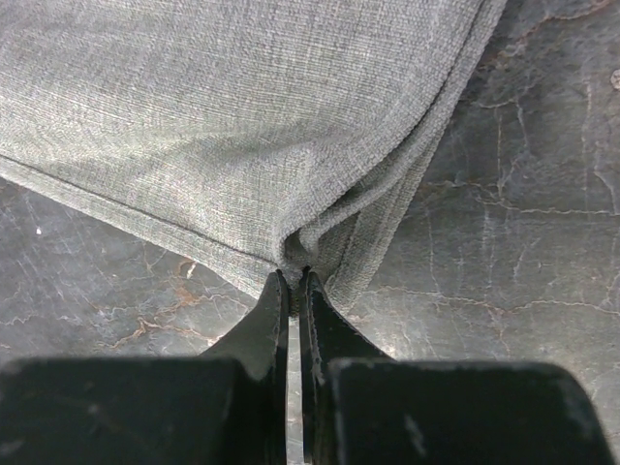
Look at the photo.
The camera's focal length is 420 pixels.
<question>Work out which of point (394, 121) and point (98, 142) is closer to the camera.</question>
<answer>point (394, 121)</answer>
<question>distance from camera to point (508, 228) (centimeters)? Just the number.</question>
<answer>12.3</answer>
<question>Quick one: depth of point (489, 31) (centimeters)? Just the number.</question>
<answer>10.2</answer>
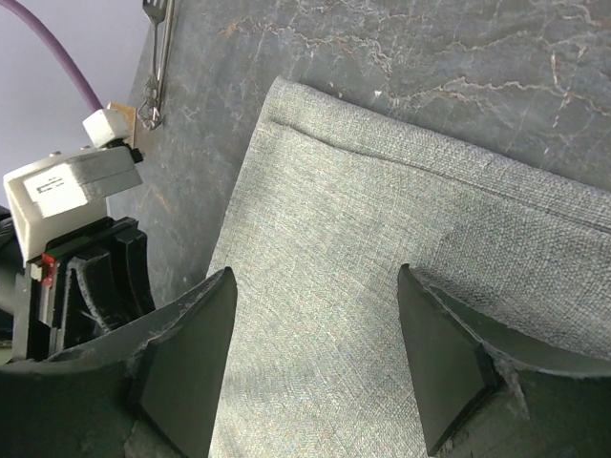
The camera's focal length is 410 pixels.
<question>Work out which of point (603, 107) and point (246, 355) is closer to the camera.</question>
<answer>point (603, 107)</answer>
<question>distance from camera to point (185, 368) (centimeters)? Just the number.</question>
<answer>9.4</answer>
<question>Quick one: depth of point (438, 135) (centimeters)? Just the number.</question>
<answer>14.9</answer>
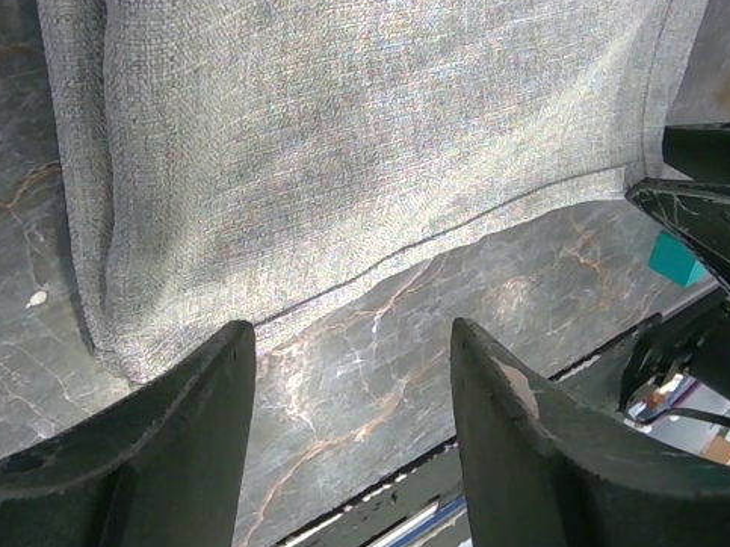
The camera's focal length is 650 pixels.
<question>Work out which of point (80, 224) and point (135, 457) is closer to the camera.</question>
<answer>point (135, 457)</answer>
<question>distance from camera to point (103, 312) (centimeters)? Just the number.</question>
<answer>15.4</answer>
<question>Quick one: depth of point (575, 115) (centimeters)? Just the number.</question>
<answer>24.0</answer>
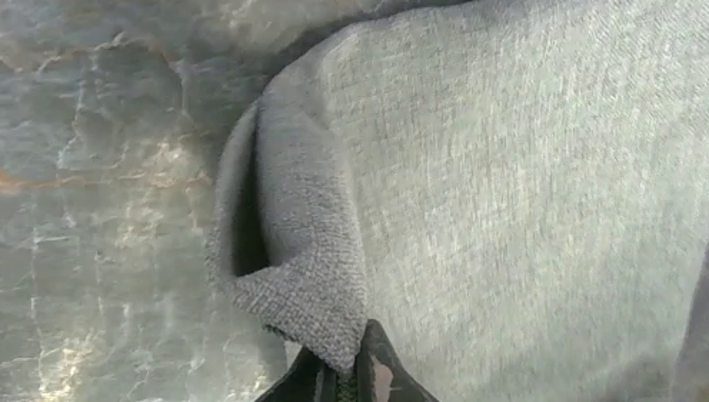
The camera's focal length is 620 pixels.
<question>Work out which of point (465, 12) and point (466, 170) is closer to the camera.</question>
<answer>point (465, 12)</answer>
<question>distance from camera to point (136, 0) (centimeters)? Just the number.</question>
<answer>15.2</answer>
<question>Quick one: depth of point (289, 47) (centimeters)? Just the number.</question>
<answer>17.2</answer>
